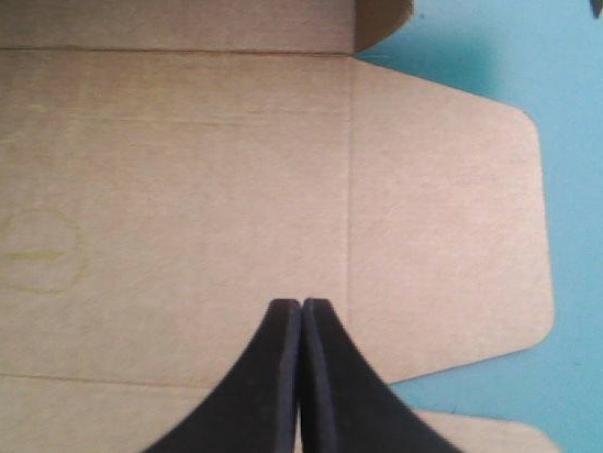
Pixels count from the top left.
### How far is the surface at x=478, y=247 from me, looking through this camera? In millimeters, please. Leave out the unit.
280

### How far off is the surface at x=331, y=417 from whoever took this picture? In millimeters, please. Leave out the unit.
77

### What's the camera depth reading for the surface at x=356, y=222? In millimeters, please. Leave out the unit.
288

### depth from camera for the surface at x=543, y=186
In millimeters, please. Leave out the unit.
287

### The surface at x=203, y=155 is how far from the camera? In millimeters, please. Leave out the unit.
302

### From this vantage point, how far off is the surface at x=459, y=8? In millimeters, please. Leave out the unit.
322

